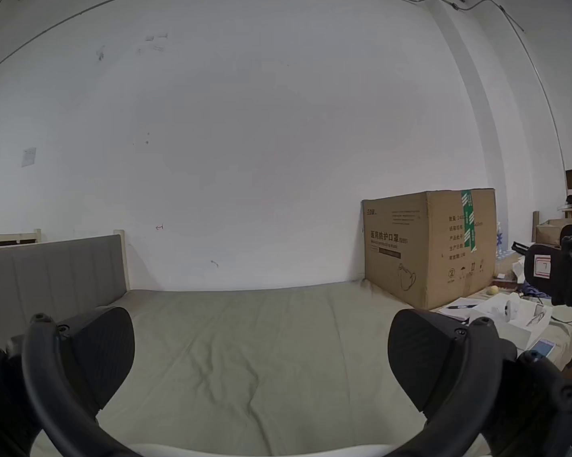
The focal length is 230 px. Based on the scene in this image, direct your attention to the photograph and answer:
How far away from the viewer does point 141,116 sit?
1.16 m

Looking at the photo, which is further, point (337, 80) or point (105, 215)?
point (337, 80)

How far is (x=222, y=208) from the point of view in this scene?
1283mm

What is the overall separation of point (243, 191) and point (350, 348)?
3.233ft

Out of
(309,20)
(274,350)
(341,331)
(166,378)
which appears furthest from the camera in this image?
(309,20)

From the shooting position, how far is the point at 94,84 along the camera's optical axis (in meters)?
1.06

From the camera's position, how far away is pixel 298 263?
136.2cm

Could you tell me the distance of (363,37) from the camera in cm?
134.7

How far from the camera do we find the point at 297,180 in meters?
1.33

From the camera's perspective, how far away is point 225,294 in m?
1.23

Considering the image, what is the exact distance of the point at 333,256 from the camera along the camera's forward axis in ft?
4.57

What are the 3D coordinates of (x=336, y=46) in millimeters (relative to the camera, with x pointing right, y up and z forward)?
(423, 1346, 1322)

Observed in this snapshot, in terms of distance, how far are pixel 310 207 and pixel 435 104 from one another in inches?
56.22

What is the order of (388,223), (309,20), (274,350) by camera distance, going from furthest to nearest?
(309,20)
(388,223)
(274,350)

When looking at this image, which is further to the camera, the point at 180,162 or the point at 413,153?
the point at 413,153

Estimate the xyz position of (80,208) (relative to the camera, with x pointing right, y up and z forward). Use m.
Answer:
(-1.380, 0.087, 1.120)

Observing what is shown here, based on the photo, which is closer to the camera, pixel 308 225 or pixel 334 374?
pixel 334 374

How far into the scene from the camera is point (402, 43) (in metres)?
1.40

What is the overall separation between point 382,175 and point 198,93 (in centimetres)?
132.8

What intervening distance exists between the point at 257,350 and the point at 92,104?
73.61 inches

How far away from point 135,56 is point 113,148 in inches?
30.28

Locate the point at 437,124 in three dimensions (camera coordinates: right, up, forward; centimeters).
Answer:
(125.4, 78.6, 146.8)

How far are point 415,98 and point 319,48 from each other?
0.84 m
